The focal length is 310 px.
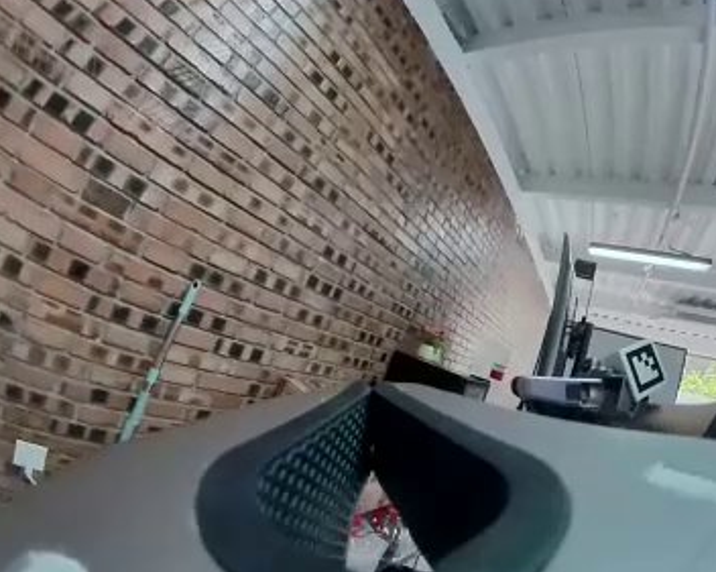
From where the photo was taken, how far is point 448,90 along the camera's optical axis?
1.441m

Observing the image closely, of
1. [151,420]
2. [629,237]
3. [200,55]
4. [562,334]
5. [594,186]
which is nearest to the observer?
[200,55]

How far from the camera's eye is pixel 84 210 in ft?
1.864

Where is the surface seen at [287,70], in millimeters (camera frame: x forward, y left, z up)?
(813, 232, 677)

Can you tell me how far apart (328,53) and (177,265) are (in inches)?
34.04

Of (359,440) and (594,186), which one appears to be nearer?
(359,440)

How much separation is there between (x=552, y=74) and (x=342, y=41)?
1.551 metres

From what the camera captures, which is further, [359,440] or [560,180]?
[560,180]

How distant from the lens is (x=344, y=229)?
1.155 m

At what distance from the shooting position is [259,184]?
34.23 inches

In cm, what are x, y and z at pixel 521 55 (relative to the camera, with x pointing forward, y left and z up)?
(133.1, -96.3, 130.8)

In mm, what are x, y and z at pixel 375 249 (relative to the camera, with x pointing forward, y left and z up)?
(1309, -74, 156)

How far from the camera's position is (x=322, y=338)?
1.211m

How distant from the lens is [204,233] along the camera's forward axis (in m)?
0.793

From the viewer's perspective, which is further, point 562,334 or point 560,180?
point 560,180

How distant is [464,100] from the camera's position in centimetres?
157.6

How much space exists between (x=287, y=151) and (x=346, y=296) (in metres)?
0.611

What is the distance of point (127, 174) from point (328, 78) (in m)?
0.727

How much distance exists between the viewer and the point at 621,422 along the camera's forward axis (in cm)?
28.1

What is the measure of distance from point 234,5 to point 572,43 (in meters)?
1.658

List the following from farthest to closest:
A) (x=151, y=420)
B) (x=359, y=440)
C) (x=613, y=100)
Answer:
(x=613, y=100), (x=151, y=420), (x=359, y=440)

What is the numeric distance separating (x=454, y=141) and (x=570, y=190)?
1.613 meters

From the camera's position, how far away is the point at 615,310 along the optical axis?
4391 millimetres
